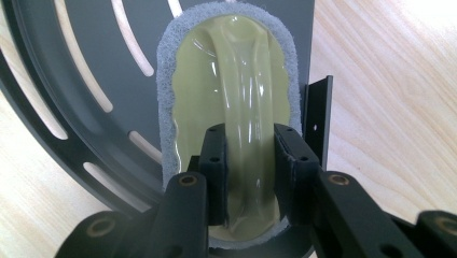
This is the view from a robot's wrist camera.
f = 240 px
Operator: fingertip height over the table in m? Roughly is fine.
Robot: 0.07 m
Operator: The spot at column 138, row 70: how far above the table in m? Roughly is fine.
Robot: 0.00 m
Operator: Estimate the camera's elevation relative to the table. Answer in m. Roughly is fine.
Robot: 0.18 m
